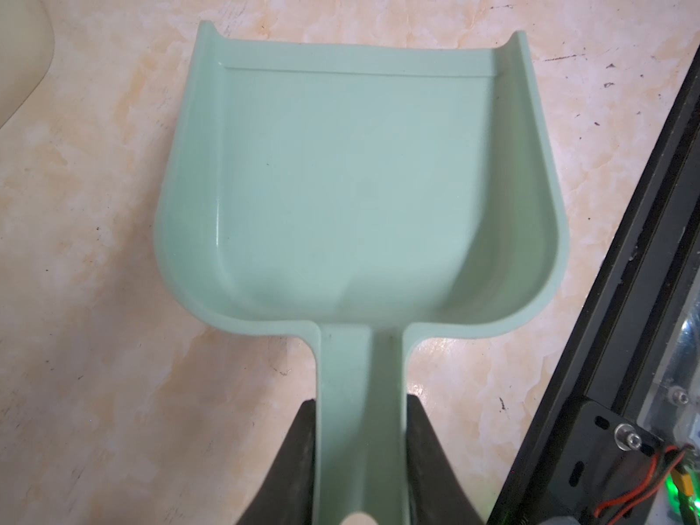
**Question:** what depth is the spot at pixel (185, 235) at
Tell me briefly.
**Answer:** Along the camera's viewing axis, the spot at pixel (185, 235) is 10.6 centimeters out.

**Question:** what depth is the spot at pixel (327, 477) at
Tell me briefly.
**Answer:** Along the camera's viewing axis, the spot at pixel (327, 477) is 8.0 centimeters out.

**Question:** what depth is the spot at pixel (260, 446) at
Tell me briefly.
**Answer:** Along the camera's viewing axis, the spot at pixel (260, 446) is 19.7 centimeters out.

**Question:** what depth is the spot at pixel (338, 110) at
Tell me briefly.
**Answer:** Along the camera's viewing axis, the spot at pixel (338, 110) is 13.2 centimeters out.

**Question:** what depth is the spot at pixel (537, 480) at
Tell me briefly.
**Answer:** Along the camera's viewing axis, the spot at pixel (537, 480) is 19.2 centimeters out.

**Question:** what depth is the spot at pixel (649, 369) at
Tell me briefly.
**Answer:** Along the camera's viewing axis, the spot at pixel (649, 369) is 20.8 centimeters out.

